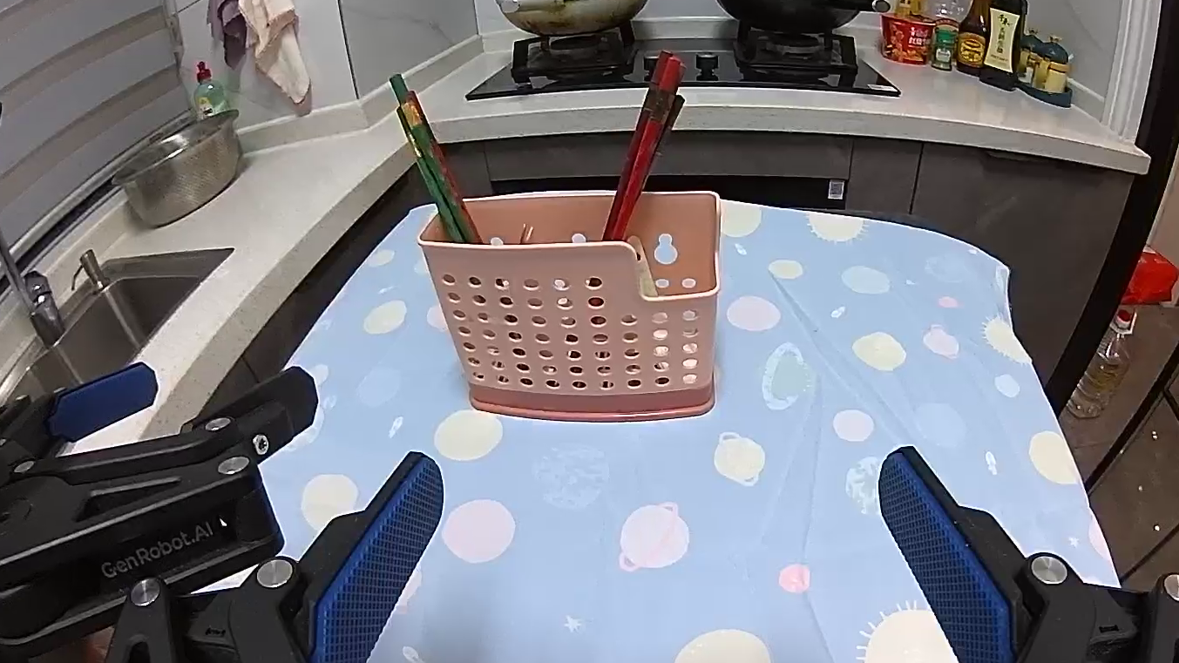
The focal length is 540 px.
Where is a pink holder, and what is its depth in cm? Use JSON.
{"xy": [576, 315], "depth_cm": 32.7}
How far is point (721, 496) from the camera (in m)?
0.328
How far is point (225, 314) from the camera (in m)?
0.397
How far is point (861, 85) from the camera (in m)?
0.830
